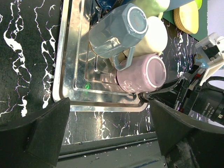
Q1. Advance the TCP 0.3 m along its approach direction: would it remain short of the grey-blue mug at (x=115, y=31)? (Y/N)
A1. N

Q2. Advance the TCP 0.06 m along its approach direction: would it remain short of the pink mug at (x=141, y=75)? (Y/N)
A2. Y

Q3. Advance the TCP 0.1 m along its approach direction: would it remain short of the cream mug at (x=154, y=39)? (Y/N)
A3. Y

